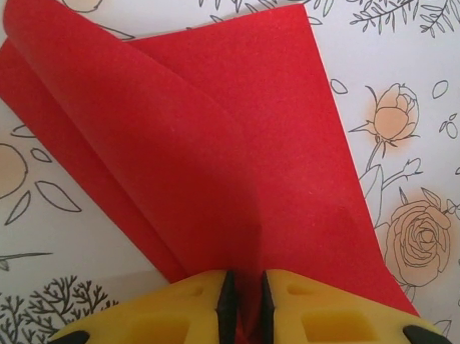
Measure the sideways offset of the red paper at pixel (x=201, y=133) from the jaws. Use centimetres. Leave out the unit. Positive means right. -> -1.0
Tell me the along-axis distance from the gripper's tips to the red paper. Use centimetres. Leave out the unit. -> 1.1
What is the up/down distance the TCP must travel in the tool frame to align with the red paper in centimetres? Leave out the unit. Positive means up. -> 3.5
